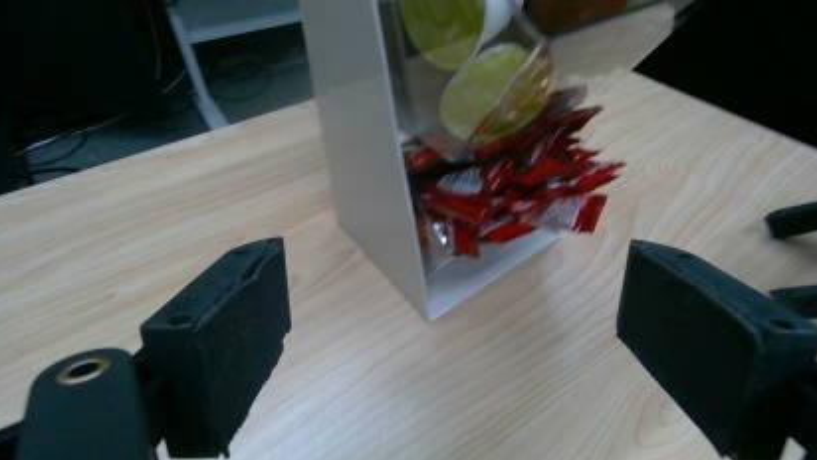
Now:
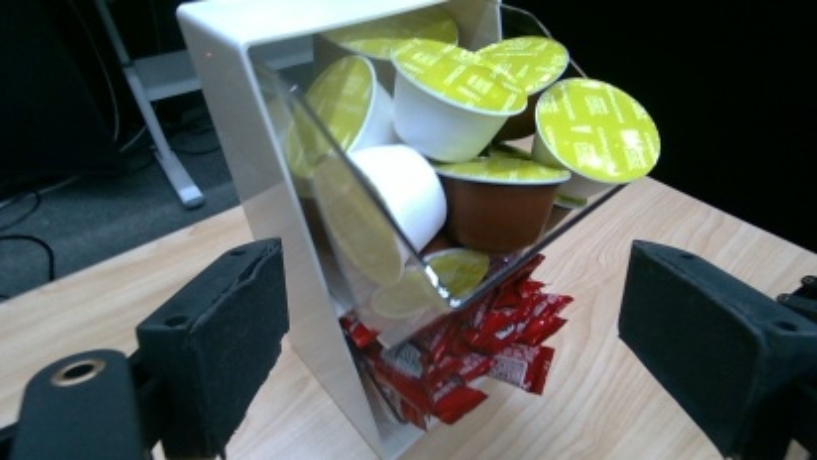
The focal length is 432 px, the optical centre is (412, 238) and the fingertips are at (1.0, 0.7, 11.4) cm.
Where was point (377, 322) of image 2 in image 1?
[443, 139]
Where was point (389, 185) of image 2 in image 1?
out of view
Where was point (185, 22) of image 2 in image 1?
out of view
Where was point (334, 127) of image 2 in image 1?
out of view
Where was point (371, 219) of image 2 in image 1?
out of view
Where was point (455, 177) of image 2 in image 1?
out of view
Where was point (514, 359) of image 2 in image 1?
[566, 206]
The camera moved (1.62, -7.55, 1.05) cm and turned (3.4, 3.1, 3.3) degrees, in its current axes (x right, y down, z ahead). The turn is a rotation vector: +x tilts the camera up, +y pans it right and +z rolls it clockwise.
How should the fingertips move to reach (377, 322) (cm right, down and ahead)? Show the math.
Match in image 1: (443, 139)
Lens distortion: small
Corrected for the turn = (443, 139) rotated by (-3.4, -3.1, -3.3) degrees = (414, 165)
Shift in y = 165 - 322 = -157 px
Pixels from centre = 165 - 238 = -73 px
Depth = (focal length * move down - pixels from centre * move ahead) / shift = (432 * (-7.55) - (-73) * 1.05) / (-157) = (-3261.6 - (-76.65)) / (-157) = -3184.95 / (-157) = 20.3 cm
Right of the camera = (x - centre x) * depth / focal length = (377 - 412) * 20.3 / 432 = -1.6 cm
Down from the camera = (y - centre y) * depth / focal length = (322 - 238) * 20.3 / 432 = 3.9 cm
Offset = (right, down, depth) - fingertips = (-1.6, 3.9, 20.3) - (1.0, 0.7, 11.4) = (-2.6, 3.2, 8.9) cm
Between the fingers? no
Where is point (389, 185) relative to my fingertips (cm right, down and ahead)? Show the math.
Match in image 1: out of view, so can't triangulate
Depth ≈ 14.1 cm
Right of the camera = (x - centre x) * depth / focal length = (389 - 412) * 14.1 / 432 = -0.8 cm
Down from the camera = (y - centre y) * depth / focal length = (185 - 238) * 14.1 / 432 = -1.7 cm
Offset = (right, down, depth) - fingertips = (-0.8, -1.7, 14.1) - (1.0, 0.7, 11.4) = (-1.8, -2.4, 2.7) cm
Between the fingers? no
